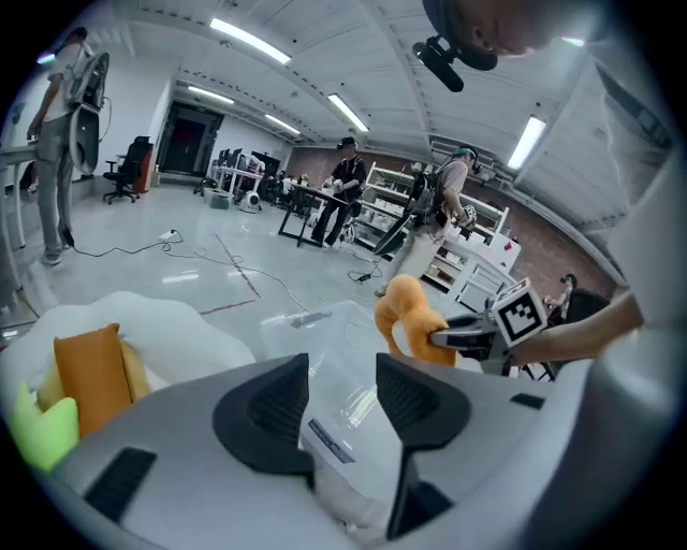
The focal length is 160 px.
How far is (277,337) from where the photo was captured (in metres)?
0.453

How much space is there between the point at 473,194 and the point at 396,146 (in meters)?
2.350

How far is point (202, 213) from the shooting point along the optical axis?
189.9cm

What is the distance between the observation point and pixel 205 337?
36.5 centimetres

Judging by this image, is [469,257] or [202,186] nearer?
[469,257]

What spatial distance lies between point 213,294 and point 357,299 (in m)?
1.079

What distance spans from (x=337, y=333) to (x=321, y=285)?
0.710m

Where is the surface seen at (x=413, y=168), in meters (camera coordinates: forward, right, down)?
(2.944, 1.560, -2.286)

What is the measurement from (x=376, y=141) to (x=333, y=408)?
5503 millimetres

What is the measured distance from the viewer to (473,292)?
2.582 meters

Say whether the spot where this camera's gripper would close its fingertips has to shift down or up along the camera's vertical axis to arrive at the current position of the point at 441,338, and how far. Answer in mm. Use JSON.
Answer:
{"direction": "down", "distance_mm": 54}

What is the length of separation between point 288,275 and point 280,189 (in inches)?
185.61

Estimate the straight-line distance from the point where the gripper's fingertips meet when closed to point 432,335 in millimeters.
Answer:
214

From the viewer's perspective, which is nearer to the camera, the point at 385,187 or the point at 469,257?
the point at 469,257

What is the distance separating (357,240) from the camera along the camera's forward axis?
4003 millimetres

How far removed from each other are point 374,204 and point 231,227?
9.735ft

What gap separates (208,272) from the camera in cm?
92.6

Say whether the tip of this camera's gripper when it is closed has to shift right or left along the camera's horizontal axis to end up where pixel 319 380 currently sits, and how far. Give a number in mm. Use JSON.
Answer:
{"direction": "left", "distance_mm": 101}

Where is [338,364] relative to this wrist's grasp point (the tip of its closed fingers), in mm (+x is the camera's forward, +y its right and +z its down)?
(610, -20, 381)

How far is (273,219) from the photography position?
3.023 meters

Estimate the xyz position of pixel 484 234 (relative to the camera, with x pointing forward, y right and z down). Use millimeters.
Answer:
(2484, 2773, -769)

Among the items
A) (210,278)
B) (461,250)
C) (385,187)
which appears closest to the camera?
(210,278)

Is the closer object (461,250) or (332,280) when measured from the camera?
(461,250)

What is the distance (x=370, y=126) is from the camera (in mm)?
3118

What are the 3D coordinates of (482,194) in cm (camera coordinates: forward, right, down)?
(266.2, 308.8, -174.0)

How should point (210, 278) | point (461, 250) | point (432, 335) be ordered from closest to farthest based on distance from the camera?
point (432, 335) < point (210, 278) < point (461, 250)

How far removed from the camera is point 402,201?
138.15 inches
